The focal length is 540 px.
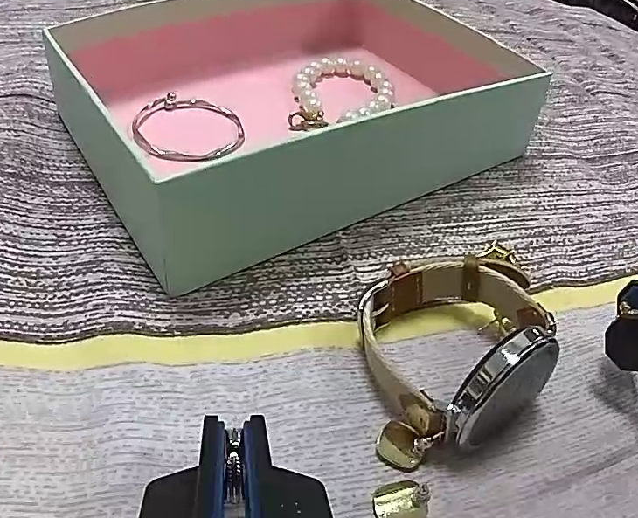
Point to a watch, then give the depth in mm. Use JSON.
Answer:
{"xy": [481, 371], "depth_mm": 130}

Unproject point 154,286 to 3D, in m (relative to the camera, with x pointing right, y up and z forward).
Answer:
(-0.055, -0.009, 0.175)

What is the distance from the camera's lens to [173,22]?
25.7cm

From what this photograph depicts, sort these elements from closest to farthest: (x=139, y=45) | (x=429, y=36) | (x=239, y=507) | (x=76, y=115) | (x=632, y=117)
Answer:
(x=239, y=507) < (x=76, y=115) < (x=139, y=45) < (x=429, y=36) < (x=632, y=117)

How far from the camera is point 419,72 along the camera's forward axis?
1.003ft

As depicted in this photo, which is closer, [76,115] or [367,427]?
[367,427]

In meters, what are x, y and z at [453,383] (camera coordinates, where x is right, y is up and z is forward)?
(0.043, -0.038, 0.162)

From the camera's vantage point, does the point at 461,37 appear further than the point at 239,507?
Yes

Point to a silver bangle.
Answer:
(188,128)

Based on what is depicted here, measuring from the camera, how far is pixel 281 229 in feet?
0.61

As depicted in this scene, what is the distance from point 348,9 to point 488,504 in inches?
11.60

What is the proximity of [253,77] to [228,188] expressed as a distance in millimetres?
156

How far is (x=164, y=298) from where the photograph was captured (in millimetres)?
172

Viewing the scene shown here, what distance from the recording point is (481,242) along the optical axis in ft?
0.70

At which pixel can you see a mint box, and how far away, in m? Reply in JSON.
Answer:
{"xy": [319, 183], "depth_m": 0.181}

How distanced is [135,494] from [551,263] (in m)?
0.18

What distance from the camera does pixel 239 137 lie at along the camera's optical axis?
243 mm

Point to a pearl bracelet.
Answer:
[341,89]

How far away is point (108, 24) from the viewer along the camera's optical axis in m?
0.24

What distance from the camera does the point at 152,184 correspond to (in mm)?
142

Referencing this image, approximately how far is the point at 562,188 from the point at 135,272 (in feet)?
0.68
